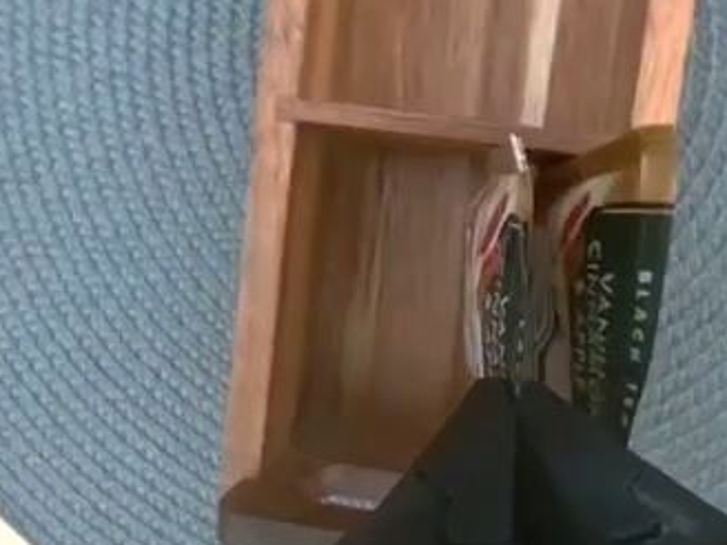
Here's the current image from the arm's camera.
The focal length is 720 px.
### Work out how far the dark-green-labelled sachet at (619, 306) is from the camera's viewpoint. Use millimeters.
~109 mm

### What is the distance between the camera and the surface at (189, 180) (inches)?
~7.8 in

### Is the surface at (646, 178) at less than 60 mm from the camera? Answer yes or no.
no

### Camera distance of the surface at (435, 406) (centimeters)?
~18.2 cm

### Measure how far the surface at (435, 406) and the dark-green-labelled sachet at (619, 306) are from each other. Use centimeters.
~8.1 cm

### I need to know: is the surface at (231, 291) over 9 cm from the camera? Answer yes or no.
yes

